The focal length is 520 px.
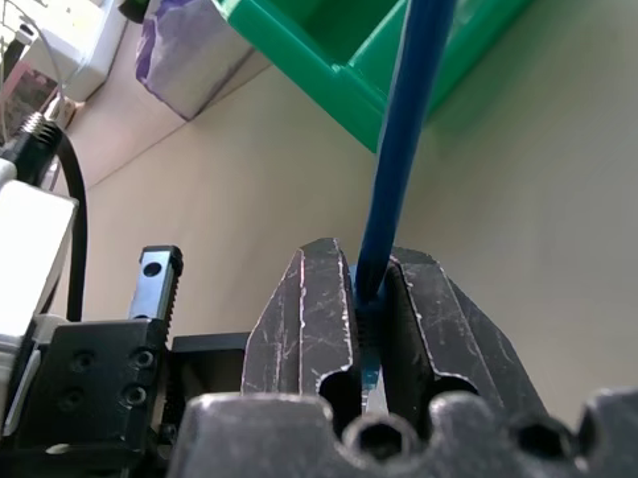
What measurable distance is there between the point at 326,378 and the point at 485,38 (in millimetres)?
145

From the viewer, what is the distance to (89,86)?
2.148 feet

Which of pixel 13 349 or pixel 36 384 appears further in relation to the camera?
pixel 36 384

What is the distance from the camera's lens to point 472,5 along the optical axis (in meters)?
0.16

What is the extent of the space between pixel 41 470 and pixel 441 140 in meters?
0.14

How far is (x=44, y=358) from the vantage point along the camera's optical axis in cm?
12.1

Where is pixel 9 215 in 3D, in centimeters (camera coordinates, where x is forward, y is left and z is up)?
(9.5, 5.6, 0.4)

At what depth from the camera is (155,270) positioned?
152 mm

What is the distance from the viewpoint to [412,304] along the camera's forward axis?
0.07 m

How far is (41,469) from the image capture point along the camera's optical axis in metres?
0.11

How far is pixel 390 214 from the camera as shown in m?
0.08

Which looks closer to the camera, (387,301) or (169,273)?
(387,301)

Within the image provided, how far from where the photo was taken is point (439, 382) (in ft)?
0.21

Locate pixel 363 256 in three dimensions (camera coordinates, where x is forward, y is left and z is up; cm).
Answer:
(8.3, -0.7, -0.3)

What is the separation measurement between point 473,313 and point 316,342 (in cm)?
2.3

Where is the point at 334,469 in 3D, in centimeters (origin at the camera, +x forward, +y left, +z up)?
(4.7, -0.1, -2.1)

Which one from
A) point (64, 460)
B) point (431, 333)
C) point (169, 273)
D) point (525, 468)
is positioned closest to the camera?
point (525, 468)

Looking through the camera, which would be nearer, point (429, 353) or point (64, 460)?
point (429, 353)

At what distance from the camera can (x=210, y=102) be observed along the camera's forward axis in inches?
14.08

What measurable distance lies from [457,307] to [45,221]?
76 mm

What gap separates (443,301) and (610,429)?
1.12 inches

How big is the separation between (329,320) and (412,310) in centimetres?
1.2

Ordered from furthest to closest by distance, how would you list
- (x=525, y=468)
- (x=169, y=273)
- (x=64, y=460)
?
1. (x=169, y=273)
2. (x=64, y=460)
3. (x=525, y=468)
